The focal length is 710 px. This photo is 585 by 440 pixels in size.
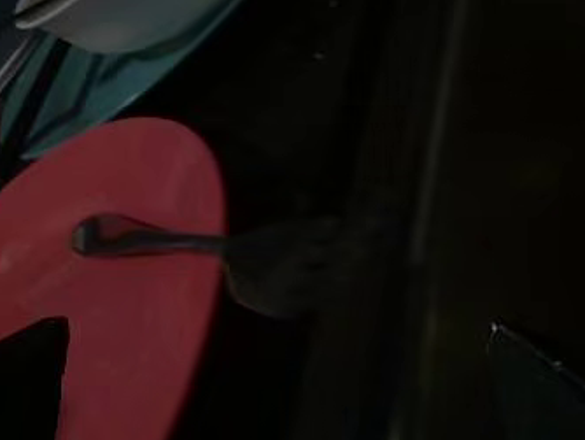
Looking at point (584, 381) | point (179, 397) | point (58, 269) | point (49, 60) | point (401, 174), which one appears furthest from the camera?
point (49, 60)

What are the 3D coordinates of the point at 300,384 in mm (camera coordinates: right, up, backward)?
(2, -40, -173)

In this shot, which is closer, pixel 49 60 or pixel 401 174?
pixel 401 174

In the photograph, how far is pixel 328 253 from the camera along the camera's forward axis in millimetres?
190

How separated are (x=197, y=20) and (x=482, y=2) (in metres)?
0.116

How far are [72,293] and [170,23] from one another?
126 millimetres

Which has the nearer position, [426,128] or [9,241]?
[426,128]

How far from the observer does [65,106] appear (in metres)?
0.356

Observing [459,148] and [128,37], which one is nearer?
[459,148]

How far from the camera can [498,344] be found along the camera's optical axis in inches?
4.18

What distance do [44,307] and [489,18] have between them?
0.660ft

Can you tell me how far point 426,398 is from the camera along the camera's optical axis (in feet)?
0.598

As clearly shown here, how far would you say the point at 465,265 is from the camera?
0.219 m

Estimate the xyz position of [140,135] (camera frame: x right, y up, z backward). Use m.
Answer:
(-0.053, 0.029, -0.243)

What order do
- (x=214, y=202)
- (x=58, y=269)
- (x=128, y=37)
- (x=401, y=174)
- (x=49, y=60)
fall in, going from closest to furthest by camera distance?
(x=214, y=202) < (x=401, y=174) < (x=58, y=269) < (x=128, y=37) < (x=49, y=60)

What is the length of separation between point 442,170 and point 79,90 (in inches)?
8.48

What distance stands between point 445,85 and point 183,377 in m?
0.151

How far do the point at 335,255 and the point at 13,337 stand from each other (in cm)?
11.2

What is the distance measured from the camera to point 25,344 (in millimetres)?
91

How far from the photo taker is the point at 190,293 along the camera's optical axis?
173 millimetres

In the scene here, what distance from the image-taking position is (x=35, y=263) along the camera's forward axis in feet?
0.896

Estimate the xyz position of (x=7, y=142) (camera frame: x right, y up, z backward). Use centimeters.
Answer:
(-13.4, 3.7, -32.5)

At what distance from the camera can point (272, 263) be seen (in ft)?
0.559
